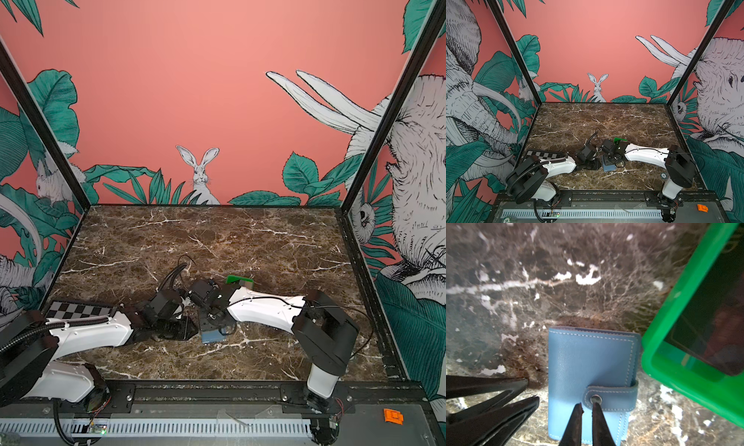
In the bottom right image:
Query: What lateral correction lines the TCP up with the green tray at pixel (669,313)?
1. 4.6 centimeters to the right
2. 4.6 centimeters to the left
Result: 1.
